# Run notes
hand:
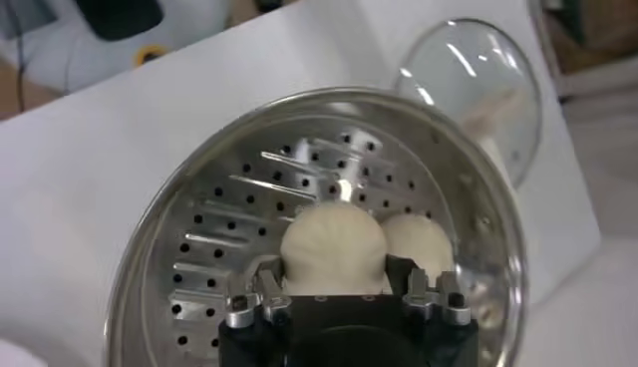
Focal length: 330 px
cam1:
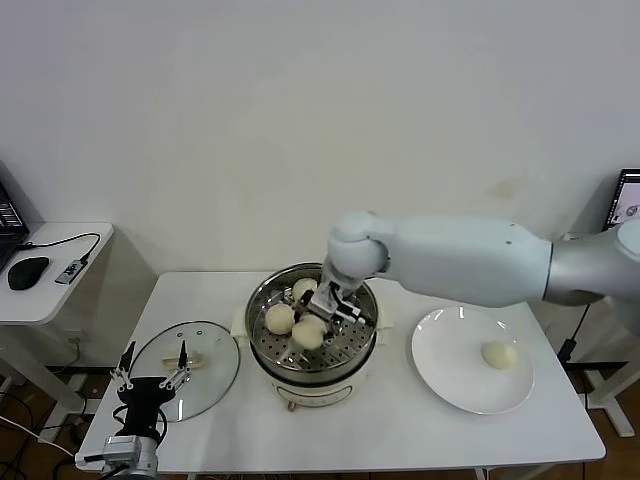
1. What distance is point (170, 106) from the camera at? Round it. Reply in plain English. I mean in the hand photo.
The distance from the camera to point (170, 106) comes out to 38 centimeters.
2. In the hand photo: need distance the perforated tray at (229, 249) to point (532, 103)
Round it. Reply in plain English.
A string stretched from the perforated tray at (229, 249) to point (532, 103) would measure 56 centimeters.
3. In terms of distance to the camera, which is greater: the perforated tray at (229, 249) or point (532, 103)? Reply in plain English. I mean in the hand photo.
Of the perforated tray at (229, 249) and point (532, 103), the more distant from the viewpoint is point (532, 103).
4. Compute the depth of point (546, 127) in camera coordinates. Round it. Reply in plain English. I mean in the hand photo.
Point (546, 127) lies at roughly 57 centimeters from the camera.
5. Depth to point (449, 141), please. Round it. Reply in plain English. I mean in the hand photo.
From the lens, point (449, 141) is about 25 centimeters away.
